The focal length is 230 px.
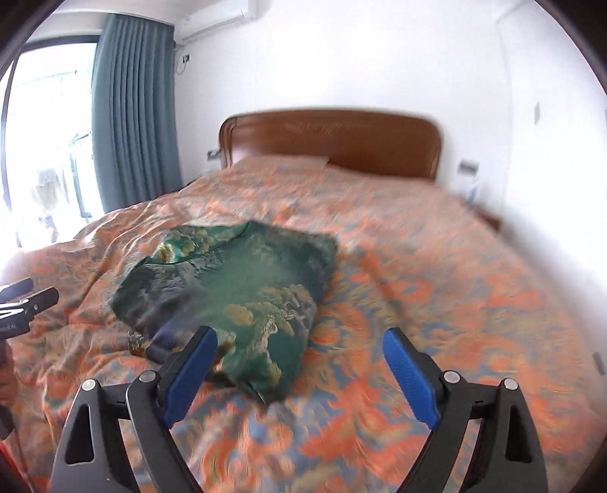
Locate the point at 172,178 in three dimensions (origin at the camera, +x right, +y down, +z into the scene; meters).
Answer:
(-1.283, -0.848, 2.031)

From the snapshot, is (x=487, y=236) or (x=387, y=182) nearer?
(x=487, y=236)

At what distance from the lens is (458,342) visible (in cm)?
26.8

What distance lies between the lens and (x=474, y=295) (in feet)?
1.161

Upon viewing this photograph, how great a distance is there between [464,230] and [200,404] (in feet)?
2.791

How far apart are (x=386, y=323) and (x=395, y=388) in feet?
0.389

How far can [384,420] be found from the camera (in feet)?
0.602

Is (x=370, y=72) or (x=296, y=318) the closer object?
(x=296, y=318)

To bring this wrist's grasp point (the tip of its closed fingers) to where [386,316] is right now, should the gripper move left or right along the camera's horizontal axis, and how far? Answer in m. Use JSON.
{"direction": "right", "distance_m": 0.133}

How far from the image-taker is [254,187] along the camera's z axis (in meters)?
1.221

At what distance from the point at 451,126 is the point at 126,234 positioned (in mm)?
2131

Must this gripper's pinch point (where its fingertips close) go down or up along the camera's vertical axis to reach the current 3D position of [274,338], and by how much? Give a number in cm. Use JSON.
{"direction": "down", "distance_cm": 3.9}

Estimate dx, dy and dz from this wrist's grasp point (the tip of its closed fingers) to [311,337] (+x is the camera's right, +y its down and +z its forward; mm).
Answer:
(17, 67, 180)

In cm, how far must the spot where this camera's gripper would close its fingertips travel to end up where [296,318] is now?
12.6

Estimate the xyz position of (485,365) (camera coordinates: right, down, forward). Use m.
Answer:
(0.259, 0.144, 0.222)

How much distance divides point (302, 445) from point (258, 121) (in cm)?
195.1

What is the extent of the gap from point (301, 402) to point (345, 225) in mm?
582

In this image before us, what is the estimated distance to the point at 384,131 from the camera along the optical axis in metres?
1.408

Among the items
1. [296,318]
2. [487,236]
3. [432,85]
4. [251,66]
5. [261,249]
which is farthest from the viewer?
[251,66]

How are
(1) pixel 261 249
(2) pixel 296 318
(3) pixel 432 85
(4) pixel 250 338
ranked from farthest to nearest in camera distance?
1. (3) pixel 432 85
2. (1) pixel 261 249
3. (2) pixel 296 318
4. (4) pixel 250 338

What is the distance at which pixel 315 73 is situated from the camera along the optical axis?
138.1 centimetres

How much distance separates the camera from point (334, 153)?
1.555 meters

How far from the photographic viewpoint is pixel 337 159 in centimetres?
156.4

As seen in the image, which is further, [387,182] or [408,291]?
[387,182]

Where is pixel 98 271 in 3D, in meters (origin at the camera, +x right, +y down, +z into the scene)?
(-0.532, 0.025, 0.453)

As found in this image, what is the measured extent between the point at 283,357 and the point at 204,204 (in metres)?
0.916

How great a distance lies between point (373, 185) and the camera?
4.027 feet
